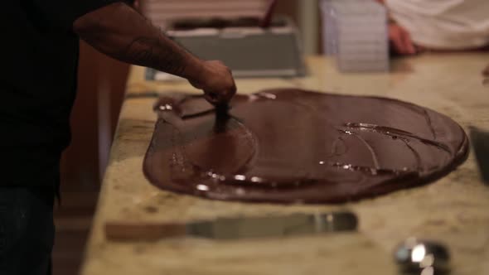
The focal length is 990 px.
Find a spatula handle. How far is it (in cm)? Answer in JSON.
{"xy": [142, 231], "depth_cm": 146.1}
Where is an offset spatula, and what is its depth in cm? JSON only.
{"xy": [234, 227], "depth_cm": 148.1}
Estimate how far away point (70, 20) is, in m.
1.63
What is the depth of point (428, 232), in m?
1.49
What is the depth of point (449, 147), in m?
1.76
